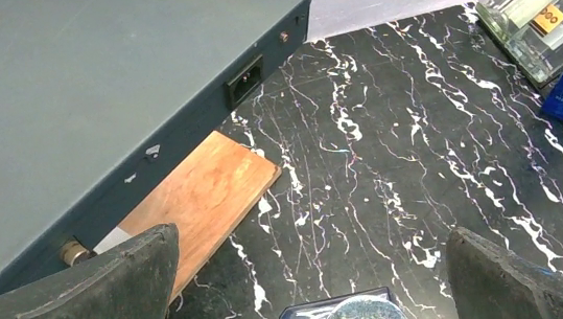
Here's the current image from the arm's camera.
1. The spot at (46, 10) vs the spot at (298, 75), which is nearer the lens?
the spot at (46, 10)
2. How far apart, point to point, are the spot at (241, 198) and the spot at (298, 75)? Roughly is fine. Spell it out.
twenty-two centimetres
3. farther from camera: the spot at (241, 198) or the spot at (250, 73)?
the spot at (241, 198)
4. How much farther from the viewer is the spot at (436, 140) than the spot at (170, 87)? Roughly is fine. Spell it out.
thirty-four centimetres
